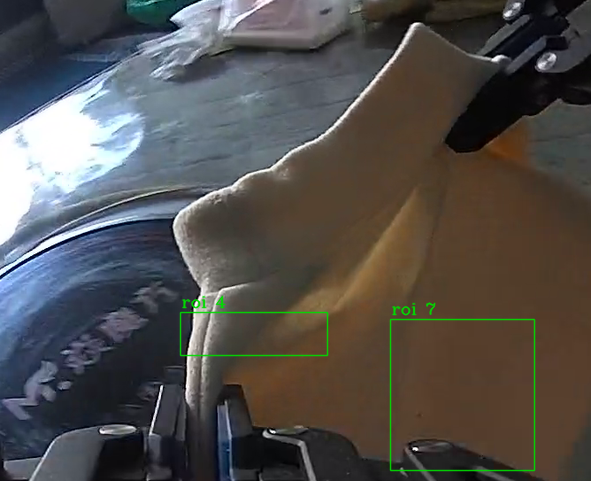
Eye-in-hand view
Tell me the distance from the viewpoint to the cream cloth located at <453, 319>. approx. 18.7 cm
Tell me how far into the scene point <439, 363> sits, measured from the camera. approx. 18.1 cm
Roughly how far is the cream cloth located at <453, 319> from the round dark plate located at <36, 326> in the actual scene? approx. 25.4 cm
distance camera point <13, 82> approx. 173.7 cm
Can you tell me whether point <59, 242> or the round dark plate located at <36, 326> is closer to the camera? the round dark plate located at <36, 326>
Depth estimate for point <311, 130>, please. approx. 46.8 cm
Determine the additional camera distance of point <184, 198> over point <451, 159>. approx. 21.9 cm
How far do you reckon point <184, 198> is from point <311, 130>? approx. 10.7 cm
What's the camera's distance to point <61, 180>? approx. 48.2 cm
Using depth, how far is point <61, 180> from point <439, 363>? approx. 38.2 cm
